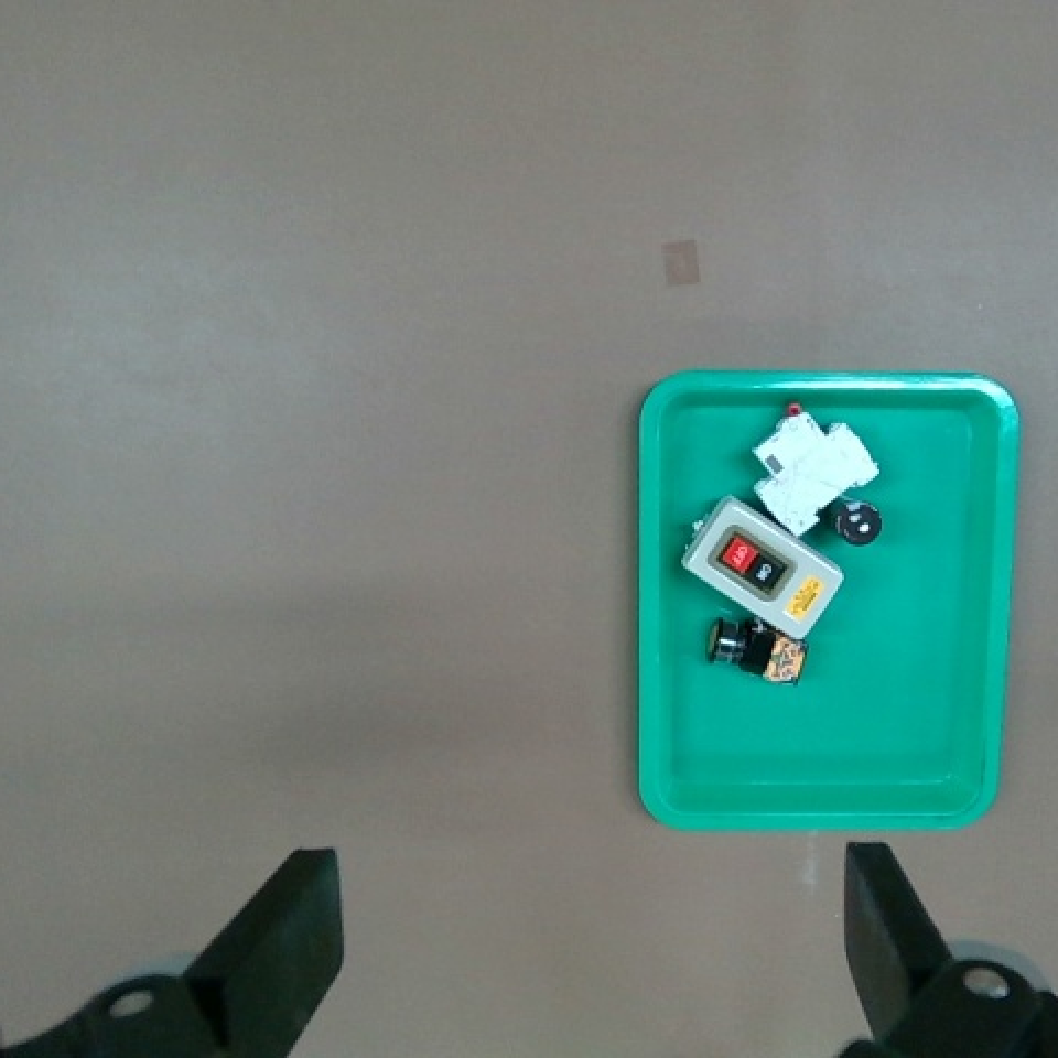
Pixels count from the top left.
<question>Give me the width of the green tray at (887, 739), please.</question>
<answer>26.3 centimetres</answer>
<question>How far back from the lens is the green tray at (887, 739)?</question>
<answer>64.1 centimetres</answer>
